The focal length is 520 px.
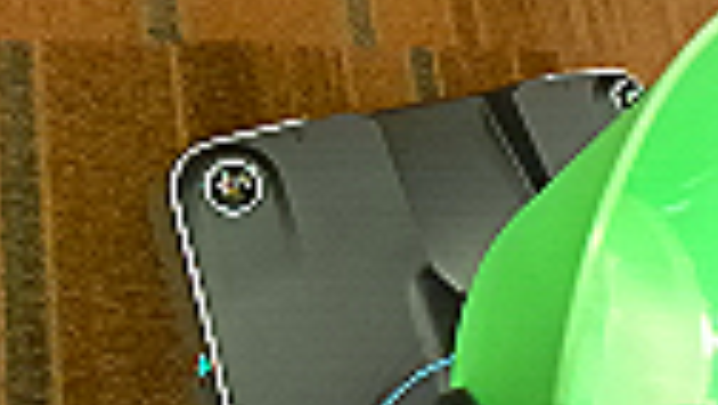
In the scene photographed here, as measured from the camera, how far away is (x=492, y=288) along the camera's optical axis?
0.495ft

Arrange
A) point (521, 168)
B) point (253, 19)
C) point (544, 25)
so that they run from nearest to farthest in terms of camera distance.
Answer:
point (521, 168) < point (253, 19) < point (544, 25)

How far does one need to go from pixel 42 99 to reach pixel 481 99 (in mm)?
588

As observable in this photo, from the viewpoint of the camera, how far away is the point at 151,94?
768 millimetres

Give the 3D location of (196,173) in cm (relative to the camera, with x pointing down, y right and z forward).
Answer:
(-2.6, -14.4, 47.0)

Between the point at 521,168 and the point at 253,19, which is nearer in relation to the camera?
the point at 521,168

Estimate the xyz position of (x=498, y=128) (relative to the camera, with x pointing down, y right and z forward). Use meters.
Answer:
(-0.093, 0.176, 0.640)

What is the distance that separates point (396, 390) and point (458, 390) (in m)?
0.34

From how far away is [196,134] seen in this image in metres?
0.77

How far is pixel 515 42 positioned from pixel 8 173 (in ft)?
2.91

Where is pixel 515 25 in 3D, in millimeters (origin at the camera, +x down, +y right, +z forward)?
(-363, 322, 1035)

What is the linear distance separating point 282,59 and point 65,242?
0.41 metres

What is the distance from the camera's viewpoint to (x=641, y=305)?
0.582 ft

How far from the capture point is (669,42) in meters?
1.19

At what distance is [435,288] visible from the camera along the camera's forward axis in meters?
0.50

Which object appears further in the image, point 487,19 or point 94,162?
point 487,19

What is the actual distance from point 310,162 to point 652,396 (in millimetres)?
388

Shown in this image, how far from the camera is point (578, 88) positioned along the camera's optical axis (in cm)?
66.3

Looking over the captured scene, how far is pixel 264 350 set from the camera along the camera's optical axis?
0.44 metres

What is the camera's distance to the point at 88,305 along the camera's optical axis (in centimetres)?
69.3

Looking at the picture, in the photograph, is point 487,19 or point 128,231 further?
point 487,19

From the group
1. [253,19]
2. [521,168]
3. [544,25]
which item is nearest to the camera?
[521,168]

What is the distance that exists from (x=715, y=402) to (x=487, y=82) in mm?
875
